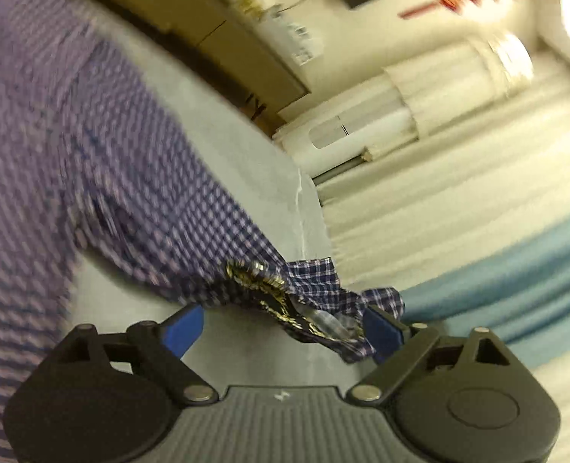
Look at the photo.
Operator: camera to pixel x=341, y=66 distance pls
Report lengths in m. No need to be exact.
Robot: Approximately 1.39 meters.
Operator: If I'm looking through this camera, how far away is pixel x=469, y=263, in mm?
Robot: Approximately 1080 millimeters.
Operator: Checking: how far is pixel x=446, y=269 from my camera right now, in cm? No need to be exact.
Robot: Approximately 113 centimeters.
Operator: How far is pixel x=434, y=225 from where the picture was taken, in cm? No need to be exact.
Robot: Approximately 121 centimeters.
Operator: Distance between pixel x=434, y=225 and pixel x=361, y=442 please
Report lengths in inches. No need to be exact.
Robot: Approximately 53 inches.
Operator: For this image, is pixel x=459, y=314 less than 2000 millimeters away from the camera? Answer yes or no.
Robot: Yes.
